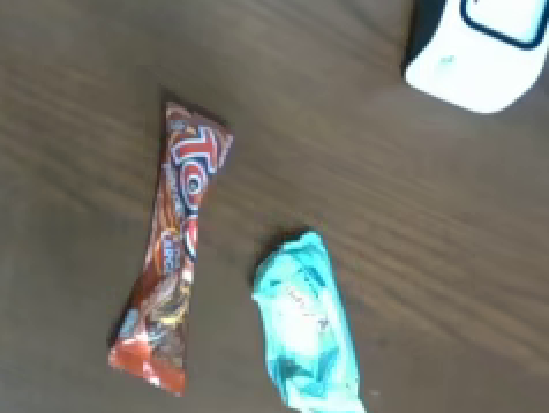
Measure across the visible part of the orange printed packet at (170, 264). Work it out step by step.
Physical span ≈ 16.7 cm
Endpoints: (145, 377), (205, 118)
Span in the image = √((205 − 145)² + (377 − 118)²) = 266 px
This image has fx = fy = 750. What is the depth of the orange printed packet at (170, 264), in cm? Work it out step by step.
Depth = focal length × physical span / span in the image = 750 × 16.7 / 266 = 47.1 cm
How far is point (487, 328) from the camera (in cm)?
53.9
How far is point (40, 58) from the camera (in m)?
0.509
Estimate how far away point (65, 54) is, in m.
0.515
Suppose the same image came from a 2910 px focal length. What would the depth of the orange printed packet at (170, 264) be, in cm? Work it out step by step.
Depth = focal length × physical span / span in the image = 2910 × 16.7 / 266 = 182.7 cm
